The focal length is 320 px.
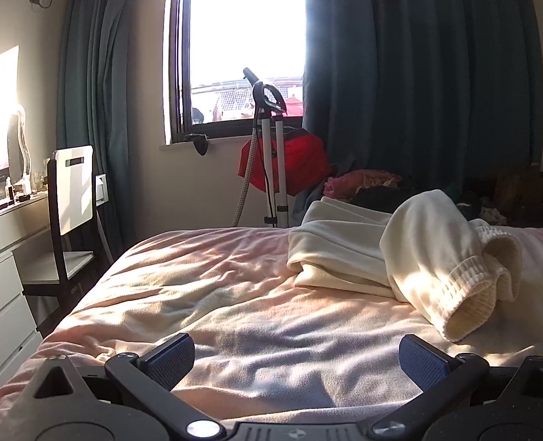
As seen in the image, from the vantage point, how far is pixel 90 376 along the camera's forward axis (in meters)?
0.08

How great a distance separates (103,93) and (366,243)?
183.2cm

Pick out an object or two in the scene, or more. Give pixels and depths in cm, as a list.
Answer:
- garment steamer [270, 143]: 121.0 cm
- pink bedsheet [219, 304]: 46.0 cm
- cream sweatshirt-like garment [406, 249]: 45.6 cm

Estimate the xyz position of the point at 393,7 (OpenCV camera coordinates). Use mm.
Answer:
(611, -1167, 1332)

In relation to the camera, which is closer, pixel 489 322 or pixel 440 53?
pixel 489 322

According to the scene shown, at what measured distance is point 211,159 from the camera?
1.77 metres

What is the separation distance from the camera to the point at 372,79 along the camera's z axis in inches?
56.88

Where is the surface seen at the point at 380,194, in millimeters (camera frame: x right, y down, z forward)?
(437, -112, 1228)

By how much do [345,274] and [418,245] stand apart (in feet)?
0.43

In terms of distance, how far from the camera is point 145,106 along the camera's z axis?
176.2cm

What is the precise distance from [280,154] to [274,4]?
108.6 centimetres

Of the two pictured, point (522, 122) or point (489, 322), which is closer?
point (489, 322)

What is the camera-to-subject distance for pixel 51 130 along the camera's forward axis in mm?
1603

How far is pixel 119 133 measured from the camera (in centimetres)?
168.9

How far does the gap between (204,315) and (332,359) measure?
19.9 cm

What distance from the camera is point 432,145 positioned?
150.8 centimetres

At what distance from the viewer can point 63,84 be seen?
5.291ft

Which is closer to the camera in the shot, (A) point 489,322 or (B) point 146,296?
(A) point 489,322
